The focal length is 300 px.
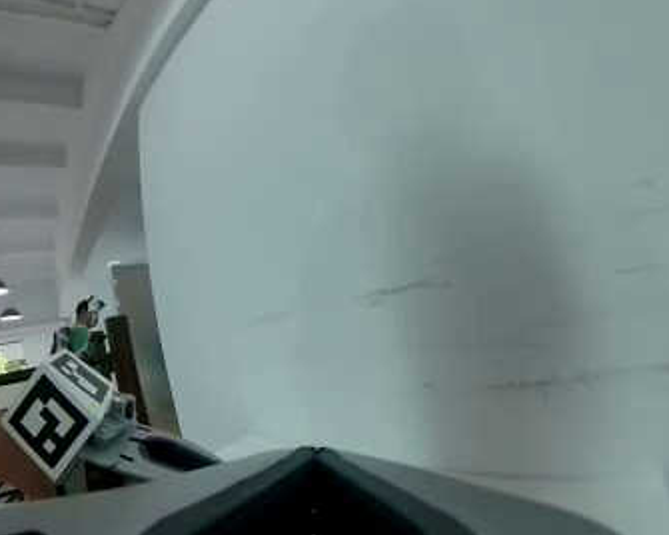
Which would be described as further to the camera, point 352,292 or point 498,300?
point 352,292

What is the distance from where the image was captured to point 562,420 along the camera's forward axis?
290mm

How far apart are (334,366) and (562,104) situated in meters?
0.503

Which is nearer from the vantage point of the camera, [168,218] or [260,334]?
[260,334]

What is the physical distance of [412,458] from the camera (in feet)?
1.344

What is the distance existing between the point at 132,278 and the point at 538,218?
4.691m

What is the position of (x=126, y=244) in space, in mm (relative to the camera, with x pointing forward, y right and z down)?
(3470, -2696, -366)

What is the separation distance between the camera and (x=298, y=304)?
0.562m

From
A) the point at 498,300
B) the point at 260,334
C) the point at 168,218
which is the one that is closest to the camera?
the point at 498,300

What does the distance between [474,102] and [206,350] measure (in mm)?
832

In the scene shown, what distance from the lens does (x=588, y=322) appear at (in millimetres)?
284

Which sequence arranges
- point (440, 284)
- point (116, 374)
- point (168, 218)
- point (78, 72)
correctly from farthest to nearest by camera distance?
1. point (78, 72)
2. point (116, 374)
3. point (168, 218)
4. point (440, 284)

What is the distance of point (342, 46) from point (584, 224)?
1.549ft

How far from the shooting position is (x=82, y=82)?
86.99 inches

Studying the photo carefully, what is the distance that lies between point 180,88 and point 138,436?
41.70 inches

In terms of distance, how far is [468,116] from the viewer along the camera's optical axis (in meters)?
0.371

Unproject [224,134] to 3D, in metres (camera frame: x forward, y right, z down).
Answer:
(0.714, -0.270, -0.340)

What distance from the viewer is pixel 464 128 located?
1.229 ft

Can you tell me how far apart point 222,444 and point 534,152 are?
988mm

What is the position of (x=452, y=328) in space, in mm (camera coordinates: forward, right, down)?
(385, 158, 78)

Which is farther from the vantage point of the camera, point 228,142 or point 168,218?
point 168,218

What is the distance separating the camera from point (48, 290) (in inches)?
183.91

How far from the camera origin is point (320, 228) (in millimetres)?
527
